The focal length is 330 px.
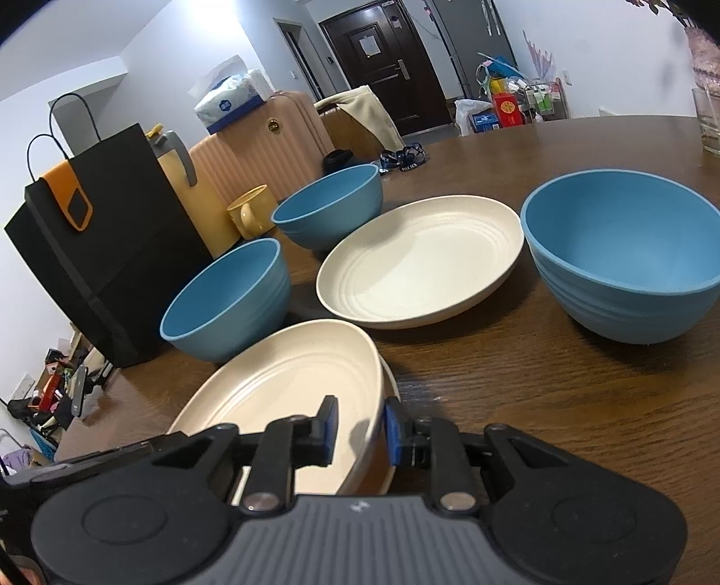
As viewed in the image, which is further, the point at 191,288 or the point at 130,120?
the point at 130,120

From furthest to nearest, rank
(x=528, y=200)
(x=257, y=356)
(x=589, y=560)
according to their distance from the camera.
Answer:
(x=257, y=356), (x=528, y=200), (x=589, y=560)

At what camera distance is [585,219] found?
20.4cm

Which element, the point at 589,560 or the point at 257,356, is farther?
the point at 257,356

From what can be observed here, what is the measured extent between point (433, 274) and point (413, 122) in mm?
4992

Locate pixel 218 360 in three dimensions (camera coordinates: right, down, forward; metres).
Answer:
(-0.136, 0.034, 0.295)

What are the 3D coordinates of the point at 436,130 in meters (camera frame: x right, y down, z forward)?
(1.047, -2.747, 4.059)

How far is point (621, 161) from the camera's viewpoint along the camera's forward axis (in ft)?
1.076

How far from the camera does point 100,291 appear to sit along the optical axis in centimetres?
36.2

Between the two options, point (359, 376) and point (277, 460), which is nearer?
point (277, 460)

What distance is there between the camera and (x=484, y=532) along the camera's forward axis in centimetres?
4.7

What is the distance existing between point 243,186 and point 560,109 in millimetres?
1987

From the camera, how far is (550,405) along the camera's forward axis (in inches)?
6.61

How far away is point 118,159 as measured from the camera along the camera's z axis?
0.385 m

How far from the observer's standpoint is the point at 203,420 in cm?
22.7

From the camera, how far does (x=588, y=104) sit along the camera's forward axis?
1.137 meters

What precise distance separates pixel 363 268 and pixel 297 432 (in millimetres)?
272

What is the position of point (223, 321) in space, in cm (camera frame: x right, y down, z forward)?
(-11.3, -0.3, 25.5)

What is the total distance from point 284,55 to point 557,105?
102.52 inches

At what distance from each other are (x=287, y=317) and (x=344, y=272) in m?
0.078

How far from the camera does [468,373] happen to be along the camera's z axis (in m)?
0.210

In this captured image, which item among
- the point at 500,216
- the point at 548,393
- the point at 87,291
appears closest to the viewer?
the point at 548,393

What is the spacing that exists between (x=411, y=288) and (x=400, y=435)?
0.210m
